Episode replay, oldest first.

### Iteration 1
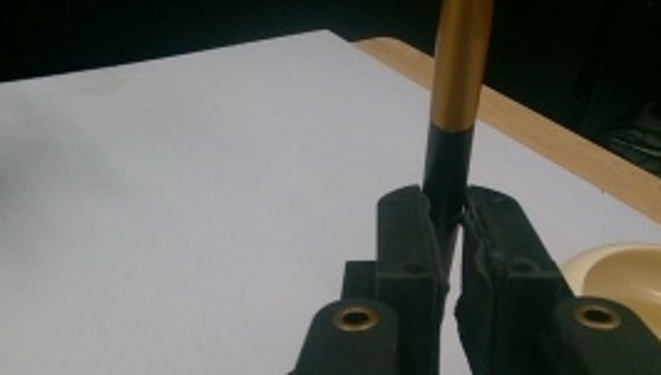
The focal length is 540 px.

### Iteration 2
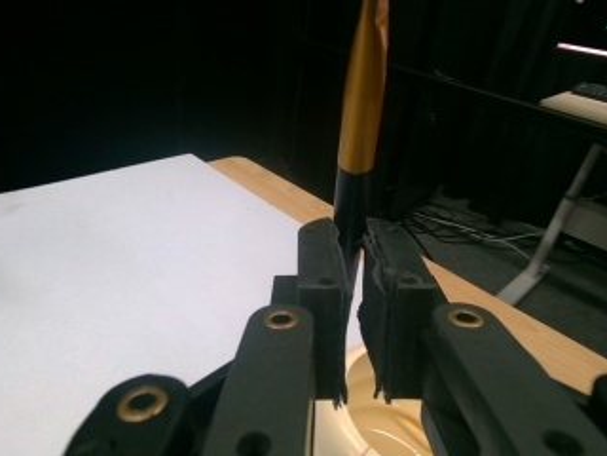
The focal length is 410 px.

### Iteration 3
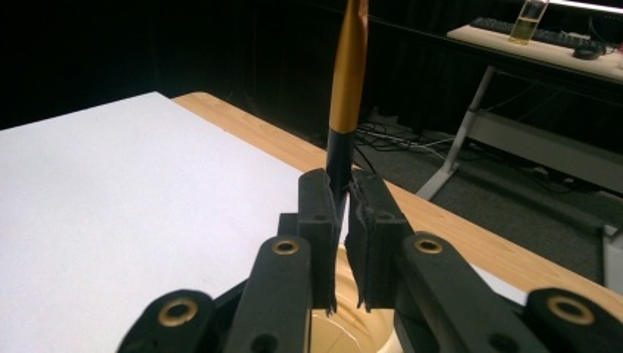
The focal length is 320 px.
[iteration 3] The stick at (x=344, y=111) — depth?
The stick at (x=344, y=111) is at a depth of 8.5 centimetres.
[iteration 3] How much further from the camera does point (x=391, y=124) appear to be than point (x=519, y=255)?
Along the optical axis, point (x=391, y=124) lies beyond point (x=519, y=255) by 178.4 centimetres.

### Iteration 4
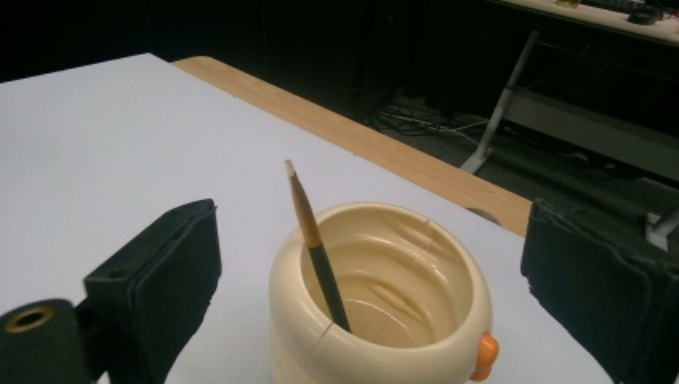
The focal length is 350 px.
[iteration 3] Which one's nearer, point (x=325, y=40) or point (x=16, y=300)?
Weighing point (x=325, y=40) against point (x=16, y=300) for camera distance, the nearer is point (x=16, y=300).

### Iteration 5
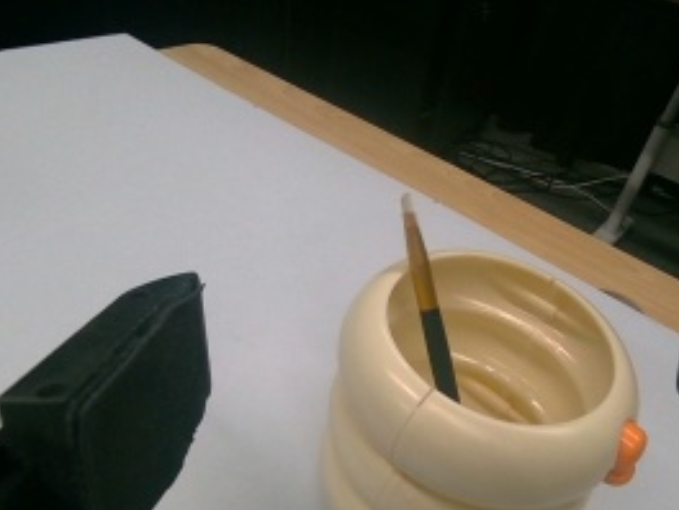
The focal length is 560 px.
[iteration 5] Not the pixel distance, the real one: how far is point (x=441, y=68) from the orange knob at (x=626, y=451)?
The 3D distance between point (x=441, y=68) and the orange knob at (x=626, y=451) comes to 150.9 centimetres.
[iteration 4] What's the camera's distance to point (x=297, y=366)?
The distance between the camera and point (x=297, y=366) comes out to 15.3 centimetres.
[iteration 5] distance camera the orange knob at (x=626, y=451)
The distance between the camera and the orange knob at (x=626, y=451) comes out to 16.0 centimetres.
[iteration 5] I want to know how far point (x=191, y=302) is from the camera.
The estimated depth of point (x=191, y=302) from the camera is 8.9 centimetres.
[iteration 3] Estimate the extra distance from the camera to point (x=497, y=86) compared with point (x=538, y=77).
Behind point (x=538, y=77), at a greater camera distance, sits point (x=497, y=86), by 64.5 centimetres.
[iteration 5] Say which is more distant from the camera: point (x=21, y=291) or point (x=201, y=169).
Between point (x=21, y=291) and point (x=201, y=169), the more distant from the lens is point (x=201, y=169).
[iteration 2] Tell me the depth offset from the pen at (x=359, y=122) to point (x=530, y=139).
Depth-wise, point (x=530, y=139) exceeds the pen at (x=359, y=122) by 171.5 centimetres.
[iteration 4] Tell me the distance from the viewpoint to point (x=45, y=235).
From where the picture was taken, point (x=45, y=235) is about 26.3 centimetres away.
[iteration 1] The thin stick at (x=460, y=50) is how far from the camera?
The camera sees the thin stick at (x=460, y=50) at a depth of 8.0 centimetres.
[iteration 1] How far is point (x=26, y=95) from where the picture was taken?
The scene depth at point (x=26, y=95) is 49.6 centimetres.
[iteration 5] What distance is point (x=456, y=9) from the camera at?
From where the picture was taken, point (x=456, y=9) is about 142.9 centimetres away.
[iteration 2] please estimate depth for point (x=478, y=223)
The range from the camera to point (x=478, y=223) is 205.4 centimetres.
